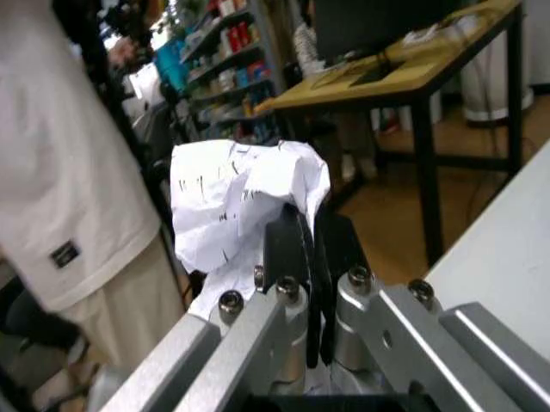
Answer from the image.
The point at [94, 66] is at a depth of 67.2 cm.
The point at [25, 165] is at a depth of 56.2 cm.
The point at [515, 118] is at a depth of 135.0 cm.
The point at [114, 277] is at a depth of 64.6 cm.
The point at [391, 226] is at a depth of 166.4 cm.
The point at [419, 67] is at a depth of 97.5 cm.
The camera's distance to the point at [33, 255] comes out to 59.5 cm.
